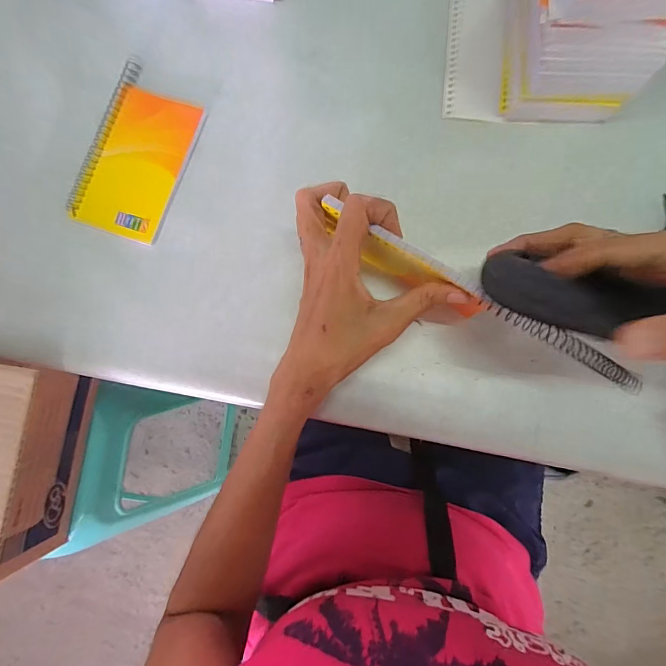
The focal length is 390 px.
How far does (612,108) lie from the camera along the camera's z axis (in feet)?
1.027

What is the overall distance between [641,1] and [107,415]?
712 mm

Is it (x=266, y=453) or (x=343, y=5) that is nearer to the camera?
(x=266, y=453)

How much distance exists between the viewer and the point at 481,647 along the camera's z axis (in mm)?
240

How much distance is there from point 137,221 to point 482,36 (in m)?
0.338

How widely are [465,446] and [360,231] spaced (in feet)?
0.611

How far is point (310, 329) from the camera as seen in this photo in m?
0.269

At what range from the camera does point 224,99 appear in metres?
0.352

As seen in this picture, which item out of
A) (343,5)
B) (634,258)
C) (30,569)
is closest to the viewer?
(634,258)

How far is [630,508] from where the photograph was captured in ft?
3.302

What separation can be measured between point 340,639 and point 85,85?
0.494 metres

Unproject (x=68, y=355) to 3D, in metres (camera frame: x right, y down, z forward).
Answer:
(-0.227, 0.019, 0.338)

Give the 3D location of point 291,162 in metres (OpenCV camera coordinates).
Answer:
(-0.036, -0.148, 0.342)

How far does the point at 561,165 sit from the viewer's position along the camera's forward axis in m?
0.330

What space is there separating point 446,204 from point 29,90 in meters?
0.398

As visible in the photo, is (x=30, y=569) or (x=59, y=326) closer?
(x=59, y=326)

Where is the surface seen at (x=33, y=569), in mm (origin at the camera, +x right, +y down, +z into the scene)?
(-733, 578, 965)

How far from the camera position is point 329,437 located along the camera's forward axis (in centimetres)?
50.6

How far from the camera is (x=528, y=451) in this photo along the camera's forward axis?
308 millimetres

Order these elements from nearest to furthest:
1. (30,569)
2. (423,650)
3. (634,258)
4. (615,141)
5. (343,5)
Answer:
1. (634,258)
2. (423,650)
3. (615,141)
4. (343,5)
5. (30,569)

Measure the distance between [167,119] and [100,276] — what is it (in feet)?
0.494

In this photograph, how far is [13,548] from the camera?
463mm

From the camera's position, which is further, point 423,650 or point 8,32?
point 8,32
